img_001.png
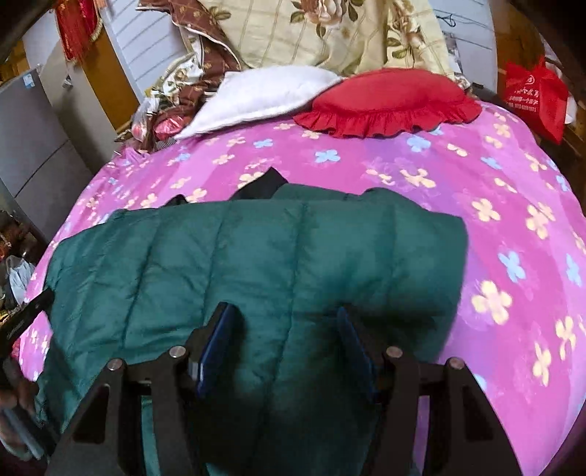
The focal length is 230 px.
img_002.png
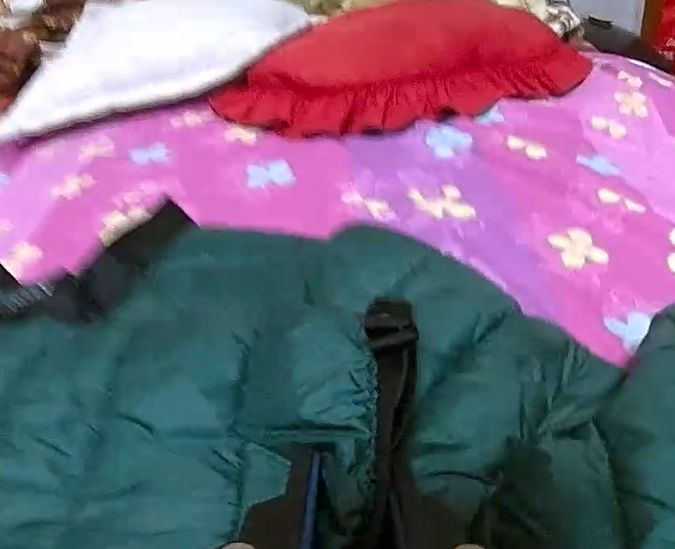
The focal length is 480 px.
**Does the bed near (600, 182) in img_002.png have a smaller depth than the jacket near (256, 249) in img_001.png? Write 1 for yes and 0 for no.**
0

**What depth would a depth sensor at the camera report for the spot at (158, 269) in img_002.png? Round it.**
23 cm

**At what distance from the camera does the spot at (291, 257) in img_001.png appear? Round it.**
13 cm

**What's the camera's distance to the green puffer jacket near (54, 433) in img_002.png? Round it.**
14 cm

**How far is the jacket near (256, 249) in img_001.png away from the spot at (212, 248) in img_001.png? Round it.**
3 cm

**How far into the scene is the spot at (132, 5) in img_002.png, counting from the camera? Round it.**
59 cm

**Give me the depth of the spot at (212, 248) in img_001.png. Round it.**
14 cm

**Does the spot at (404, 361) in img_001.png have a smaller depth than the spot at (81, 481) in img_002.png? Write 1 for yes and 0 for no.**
1

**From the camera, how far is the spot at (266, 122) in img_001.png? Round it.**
45 cm

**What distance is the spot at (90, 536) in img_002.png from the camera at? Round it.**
12 cm

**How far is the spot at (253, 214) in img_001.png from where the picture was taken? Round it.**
15 cm

